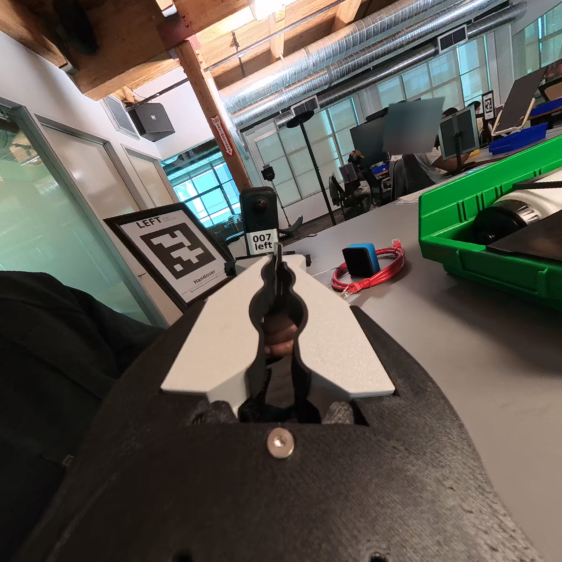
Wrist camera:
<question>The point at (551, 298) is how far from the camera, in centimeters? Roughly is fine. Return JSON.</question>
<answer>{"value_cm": 17}</answer>
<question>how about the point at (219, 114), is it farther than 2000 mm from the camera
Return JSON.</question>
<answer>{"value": true}</answer>
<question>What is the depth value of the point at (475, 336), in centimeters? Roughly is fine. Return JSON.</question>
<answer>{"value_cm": 20}</answer>
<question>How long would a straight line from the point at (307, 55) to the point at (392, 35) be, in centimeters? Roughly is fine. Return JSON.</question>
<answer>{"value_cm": 162}</answer>
